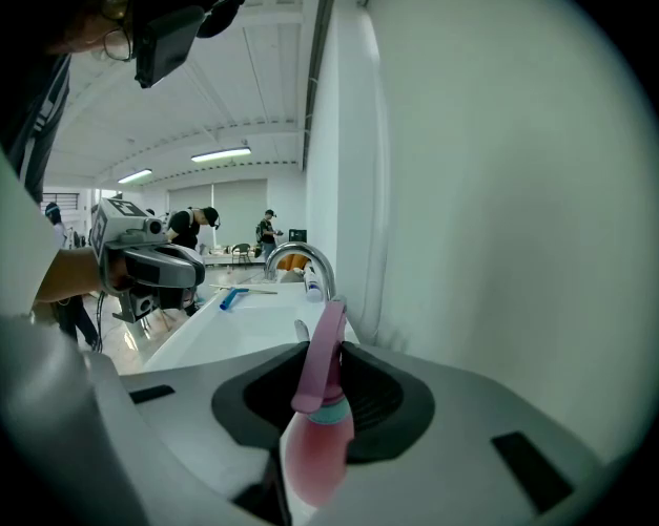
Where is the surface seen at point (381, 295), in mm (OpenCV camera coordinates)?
(191, 121, 566)

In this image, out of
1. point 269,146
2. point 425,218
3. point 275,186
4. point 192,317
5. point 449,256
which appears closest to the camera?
point 449,256

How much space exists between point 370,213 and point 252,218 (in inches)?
151.77

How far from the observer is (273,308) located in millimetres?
545

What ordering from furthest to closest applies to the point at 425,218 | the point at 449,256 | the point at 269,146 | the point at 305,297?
the point at 269,146 → the point at 305,297 → the point at 425,218 → the point at 449,256

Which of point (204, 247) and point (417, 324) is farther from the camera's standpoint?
point (204, 247)

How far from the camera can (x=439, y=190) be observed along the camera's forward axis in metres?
0.292

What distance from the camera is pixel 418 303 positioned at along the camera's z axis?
382 mm

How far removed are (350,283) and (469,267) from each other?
0.371 metres

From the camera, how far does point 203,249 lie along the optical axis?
3.580 metres

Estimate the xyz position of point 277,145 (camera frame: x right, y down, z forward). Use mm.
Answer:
(-1056, -2433, 2750)

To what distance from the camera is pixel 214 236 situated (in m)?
3.619

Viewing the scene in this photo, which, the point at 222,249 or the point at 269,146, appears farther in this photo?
the point at 222,249

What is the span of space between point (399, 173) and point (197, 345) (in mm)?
773

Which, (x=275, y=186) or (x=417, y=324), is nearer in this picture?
(x=417, y=324)

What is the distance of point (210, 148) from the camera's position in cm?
218.8

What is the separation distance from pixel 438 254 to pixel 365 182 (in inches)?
12.71

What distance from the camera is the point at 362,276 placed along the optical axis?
553 millimetres

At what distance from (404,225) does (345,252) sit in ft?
0.670

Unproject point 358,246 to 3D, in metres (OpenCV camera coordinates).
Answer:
(0.099, -0.057, 0.527)

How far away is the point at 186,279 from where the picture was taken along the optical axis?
0.511ft

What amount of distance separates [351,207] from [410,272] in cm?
27.0

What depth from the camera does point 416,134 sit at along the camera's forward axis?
1.060ft
